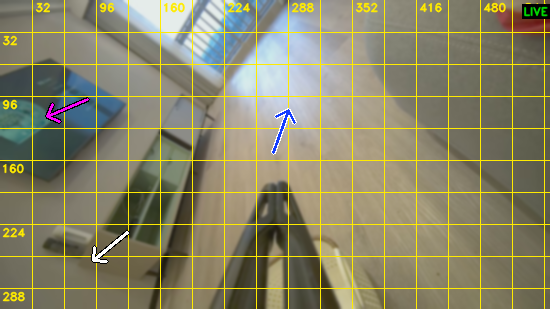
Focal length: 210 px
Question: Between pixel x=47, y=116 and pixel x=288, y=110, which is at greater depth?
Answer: Pixel x=47, y=116

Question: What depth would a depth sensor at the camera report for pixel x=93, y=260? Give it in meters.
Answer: 1.13m

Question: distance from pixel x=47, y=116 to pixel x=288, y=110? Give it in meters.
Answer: 1.79m

